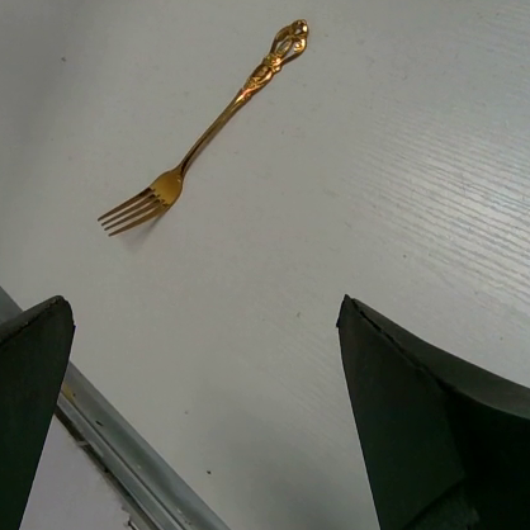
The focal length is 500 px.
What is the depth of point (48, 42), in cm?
48.2
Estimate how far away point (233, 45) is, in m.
0.37
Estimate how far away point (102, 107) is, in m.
0.43
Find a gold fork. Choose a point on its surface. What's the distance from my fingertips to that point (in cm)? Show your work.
Where the fingertips would meet: at (204, 310), depth: about 14.9 cm
Gold fork: at (162, 193), depth: about 37.3 cm
Ahead = object depth - fingertip depth = 37.3 - 14.9 = 22.4 cm
Right of the fingertips: about -4.1 cm
Down from the fingertips: about -6.3 cm
Total distance = sqrt(ahead^2 + right^2 + down^2) = sqrt(22.4^2 + (-4.1)^2 + (-6.3)^2) = 23.6 cm
